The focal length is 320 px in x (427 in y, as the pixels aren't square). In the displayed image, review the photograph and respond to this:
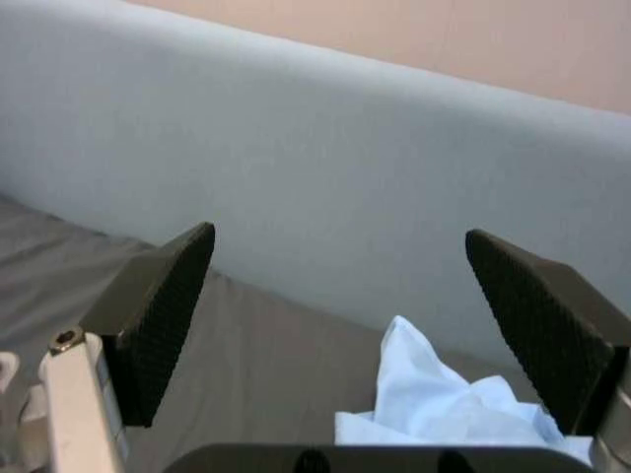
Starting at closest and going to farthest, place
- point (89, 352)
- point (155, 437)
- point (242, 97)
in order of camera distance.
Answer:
point (89, 352), point (155, 437), point (242, 97)

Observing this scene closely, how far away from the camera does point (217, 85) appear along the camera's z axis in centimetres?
51.4

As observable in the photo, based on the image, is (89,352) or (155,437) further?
(155,437)

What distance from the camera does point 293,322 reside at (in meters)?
0.531

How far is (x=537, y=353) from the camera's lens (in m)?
0.087

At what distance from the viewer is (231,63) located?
0.499 metres

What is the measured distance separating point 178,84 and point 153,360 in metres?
0.528

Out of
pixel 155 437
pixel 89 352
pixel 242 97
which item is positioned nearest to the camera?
pixel 89 352

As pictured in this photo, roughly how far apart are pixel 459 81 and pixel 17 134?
0.850m

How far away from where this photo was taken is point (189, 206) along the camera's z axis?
604mm

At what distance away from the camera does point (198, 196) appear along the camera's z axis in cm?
59.0

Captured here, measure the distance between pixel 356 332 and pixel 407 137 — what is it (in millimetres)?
246

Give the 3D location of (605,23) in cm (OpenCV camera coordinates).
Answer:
(41.1, -22.5, 44.8)

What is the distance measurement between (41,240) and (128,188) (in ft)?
0.579

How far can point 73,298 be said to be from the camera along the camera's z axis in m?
0.495

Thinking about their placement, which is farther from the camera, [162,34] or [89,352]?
[162,34]

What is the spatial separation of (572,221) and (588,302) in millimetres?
445

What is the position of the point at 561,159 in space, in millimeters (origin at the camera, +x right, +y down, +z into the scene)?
(319, -76, 407)

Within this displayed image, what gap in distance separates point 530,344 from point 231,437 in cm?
36.5

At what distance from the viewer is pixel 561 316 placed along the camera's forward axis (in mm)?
78

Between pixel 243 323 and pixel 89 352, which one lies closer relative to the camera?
pixel 89 352

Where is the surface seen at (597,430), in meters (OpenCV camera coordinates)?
(0.065, 0.033, 0.073)

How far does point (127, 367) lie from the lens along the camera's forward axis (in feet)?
0.249
